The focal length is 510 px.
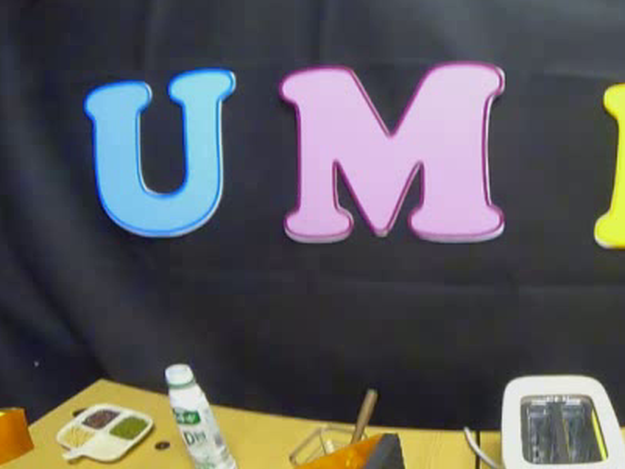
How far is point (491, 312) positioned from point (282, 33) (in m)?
0.675

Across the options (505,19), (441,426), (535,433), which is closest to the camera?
(535,433)

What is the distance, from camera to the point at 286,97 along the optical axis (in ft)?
2.817

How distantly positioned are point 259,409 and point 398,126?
696 millimetres

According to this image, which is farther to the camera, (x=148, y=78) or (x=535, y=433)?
(x=148, y=78)

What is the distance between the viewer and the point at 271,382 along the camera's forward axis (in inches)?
38.65

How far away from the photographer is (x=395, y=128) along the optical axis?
0.809 m

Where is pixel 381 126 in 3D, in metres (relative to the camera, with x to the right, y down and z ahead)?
(0.108, -0.202, 0.814)

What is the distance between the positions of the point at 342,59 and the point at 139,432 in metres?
0.808

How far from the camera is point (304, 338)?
0.937m

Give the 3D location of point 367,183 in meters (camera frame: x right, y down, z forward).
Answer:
(0.091, -0.097, 0.838)

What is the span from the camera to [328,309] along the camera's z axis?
908 mm

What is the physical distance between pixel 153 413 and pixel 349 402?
401 millimetres

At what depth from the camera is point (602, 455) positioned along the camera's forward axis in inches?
15.03

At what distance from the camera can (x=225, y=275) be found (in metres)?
0.959

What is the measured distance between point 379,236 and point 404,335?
20.8 centimetres

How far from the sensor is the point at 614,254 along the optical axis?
72.1 cm

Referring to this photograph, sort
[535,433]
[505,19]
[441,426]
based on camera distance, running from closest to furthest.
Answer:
[535,433], [505,19], [441,426]

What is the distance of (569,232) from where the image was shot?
2.432 ft

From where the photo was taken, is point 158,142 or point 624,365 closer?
point 624,365

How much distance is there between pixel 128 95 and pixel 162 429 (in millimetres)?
692

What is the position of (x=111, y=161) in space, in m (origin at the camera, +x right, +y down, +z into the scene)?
(-0.426, -0.155, 0.961)

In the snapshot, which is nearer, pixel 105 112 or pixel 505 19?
pixel 505 19
